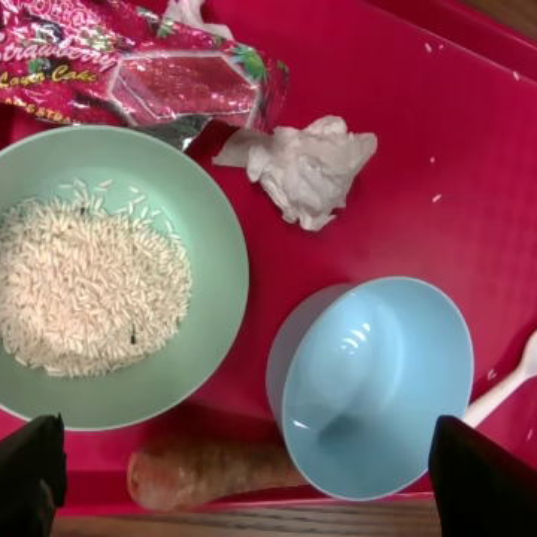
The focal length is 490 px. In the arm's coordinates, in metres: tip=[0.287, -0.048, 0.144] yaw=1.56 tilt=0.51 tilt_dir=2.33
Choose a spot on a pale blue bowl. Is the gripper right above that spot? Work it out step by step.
Pale blue bowl: at (378, 370)
Where the gripper would land: (137, 313)
Gap right in the picture ≈ 0.148 m
Gap up in the picture ≈ -0.049 m
Picture right, in the arm's axes = (cos(yaw), sin(yaw)) = (cos(1.56), sin(1.56)) = (0.011, 1.000)
Picture up, in the arm's axes = (-sin(yaw), cos(yaw)) = (-1.000, 0.011)
Move = gap right × picture right + gap up × picture up = 0.148 × (0.011, 1.000) + (-0.049) × (-1.000, 0.011) = (0.051, 0.147) m
New position = tip + move = (0.287, -0.048) + (0.051, 0.147) = (0.338, 0.099) m
Distance to move = √(0.051² + 0.147²) = 0.156 m
Lined up (within 0.02 m)? 0.156 ≥ 0.02, so no
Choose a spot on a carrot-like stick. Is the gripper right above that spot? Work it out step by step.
Carrot-like stick: at (188, 470)
Where the gripper would land: (137, 313)
Gap right in the picture ≈ 0.020 m
Gap up in the picture ≈ -0.073 m
Picture right, in the arm's axes = (cos(yaw), sin(yaw)) = (cos(1.56), sin(1.56)) = (0.011, 1.000)
Picture up, in the arm's axes = (-sin(yaw), cos(yaw)) = (-1.000, 0.011)
Move = gap right × picture right + gap up × picture up = 0.020 × (0.011, 1.000) + (-0.073) × (-1.000, 0.011) = (0.073, 0.019) m
New position = tip + move = (0.287, -0.048) + (0.073, 0.019) = (0.360, -0.029) m
Distance to move = √(0.073² + 0.019²) = 0.075 m
Lined up (within 0.02 m)? 0.075 ≥ 0.02, so no
